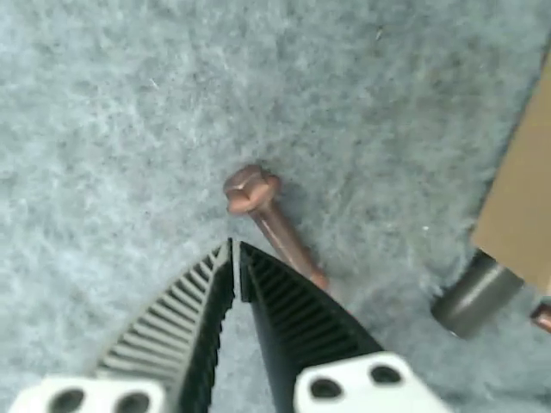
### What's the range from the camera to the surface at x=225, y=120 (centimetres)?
13.1 cm

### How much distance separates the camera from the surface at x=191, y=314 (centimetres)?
9.3 cm

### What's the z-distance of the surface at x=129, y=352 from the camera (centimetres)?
8.3 cm

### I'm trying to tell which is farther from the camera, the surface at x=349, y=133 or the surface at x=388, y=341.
the surface at x=388, y=341

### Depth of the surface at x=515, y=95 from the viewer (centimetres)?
13.3 cm

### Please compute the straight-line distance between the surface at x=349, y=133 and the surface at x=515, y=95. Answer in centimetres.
5.7 cm

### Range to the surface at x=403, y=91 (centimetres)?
13.1 cm

